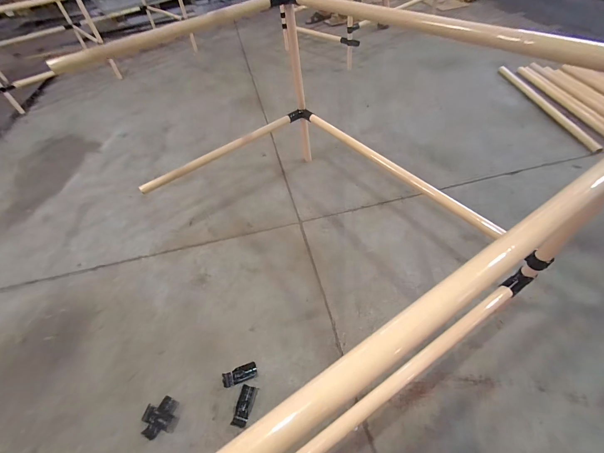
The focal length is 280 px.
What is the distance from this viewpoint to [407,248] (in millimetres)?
866

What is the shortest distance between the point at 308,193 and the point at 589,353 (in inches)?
34.40

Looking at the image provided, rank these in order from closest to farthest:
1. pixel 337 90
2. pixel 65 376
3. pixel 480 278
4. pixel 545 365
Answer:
pixel 480 278 < pixel 545 365 < pixel 65 376 < pixel 337 90

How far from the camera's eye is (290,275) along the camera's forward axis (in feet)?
2.745

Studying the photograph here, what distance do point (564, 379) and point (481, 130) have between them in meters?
0.995

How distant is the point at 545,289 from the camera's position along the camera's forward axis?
0.733 metres

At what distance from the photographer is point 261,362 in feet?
2.268

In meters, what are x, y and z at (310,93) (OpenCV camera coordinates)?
(0.052, -0.774, 1.619)

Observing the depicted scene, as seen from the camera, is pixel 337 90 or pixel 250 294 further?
pixel 337 90

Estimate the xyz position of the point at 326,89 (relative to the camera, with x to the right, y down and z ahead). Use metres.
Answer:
(0.146, -0.819, 1.665)

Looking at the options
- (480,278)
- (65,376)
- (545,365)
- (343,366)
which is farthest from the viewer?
(65,376)

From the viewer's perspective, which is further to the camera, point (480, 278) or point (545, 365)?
point (545, 365)

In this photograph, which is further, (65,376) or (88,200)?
(88,200)

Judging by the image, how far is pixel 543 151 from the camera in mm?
1159

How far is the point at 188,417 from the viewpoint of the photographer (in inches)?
24.81

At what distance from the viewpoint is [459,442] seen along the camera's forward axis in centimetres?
55.8

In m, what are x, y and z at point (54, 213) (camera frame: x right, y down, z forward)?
(-1.027, -0.053, 1.154)

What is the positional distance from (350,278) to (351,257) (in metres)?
0.072

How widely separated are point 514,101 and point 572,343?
1.233 meters

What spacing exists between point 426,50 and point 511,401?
88.09 inches

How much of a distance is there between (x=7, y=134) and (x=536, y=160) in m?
2.861

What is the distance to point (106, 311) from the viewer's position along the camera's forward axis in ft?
2.733

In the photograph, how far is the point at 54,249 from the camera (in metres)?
1.016
